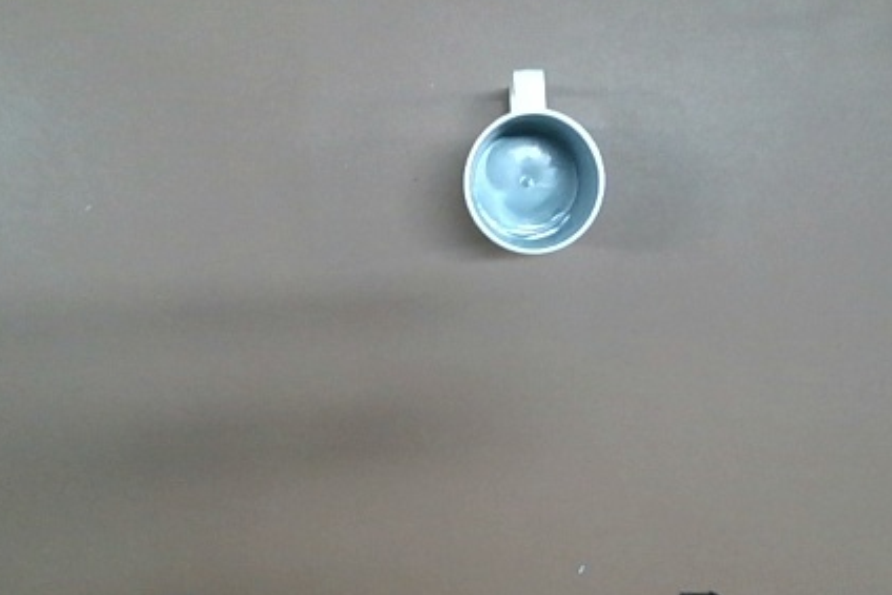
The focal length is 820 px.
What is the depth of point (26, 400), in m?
0.590
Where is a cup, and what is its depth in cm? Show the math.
Pixel: (535, 177)
Endpoints: (498, 245), (569, 118)
Size in the image = √((569 − 498)² + (245 − 118)²) = 145 px
Real size ≈ 9.6 cm
Depth = focal length × real size / size in the image = 820 × 9.6 / 145 = 54.3 cm
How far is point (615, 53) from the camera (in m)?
0.555
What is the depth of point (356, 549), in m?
0.611
